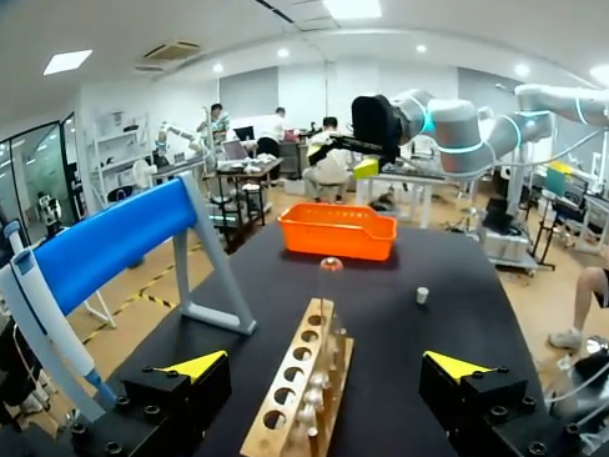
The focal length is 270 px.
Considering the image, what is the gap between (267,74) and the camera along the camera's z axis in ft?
17.088

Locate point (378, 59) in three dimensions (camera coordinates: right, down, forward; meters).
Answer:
(1.361, -3.383, 4.307)

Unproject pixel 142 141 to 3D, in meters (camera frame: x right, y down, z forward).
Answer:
(-2.963, -1.664, 4.035)

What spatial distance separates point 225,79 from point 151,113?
2172mm

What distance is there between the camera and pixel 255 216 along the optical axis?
9.810ft

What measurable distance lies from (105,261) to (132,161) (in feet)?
15.780

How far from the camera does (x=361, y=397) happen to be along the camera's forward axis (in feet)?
0.970

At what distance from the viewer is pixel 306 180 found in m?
3.508

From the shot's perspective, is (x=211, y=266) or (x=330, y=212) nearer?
(x=330, y=212)

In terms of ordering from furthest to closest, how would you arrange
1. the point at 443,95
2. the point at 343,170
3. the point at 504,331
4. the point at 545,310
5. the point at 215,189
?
the point at 443,95 > the point at 343,170 > the point at 215,189 > the point at 545,310 > the point at 504,331

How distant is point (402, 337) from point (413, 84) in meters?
5.297

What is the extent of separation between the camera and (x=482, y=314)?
1.367ft

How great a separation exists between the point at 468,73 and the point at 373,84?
1.981 m

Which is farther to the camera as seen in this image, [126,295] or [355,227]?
[126,295]

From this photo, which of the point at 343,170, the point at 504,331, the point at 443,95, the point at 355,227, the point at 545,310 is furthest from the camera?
the point at 443,95

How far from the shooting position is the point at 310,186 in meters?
3.507

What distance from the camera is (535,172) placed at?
3.366m

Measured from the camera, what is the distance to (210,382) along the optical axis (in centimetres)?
8.1

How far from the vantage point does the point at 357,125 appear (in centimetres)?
44.2

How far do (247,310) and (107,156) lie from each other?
4.675m

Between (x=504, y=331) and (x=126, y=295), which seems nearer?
(x=504, y=331)

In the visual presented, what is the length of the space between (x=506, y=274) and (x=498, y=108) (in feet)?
13.593

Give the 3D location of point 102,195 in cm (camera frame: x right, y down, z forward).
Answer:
(-322.5, -63.3, 332.4)
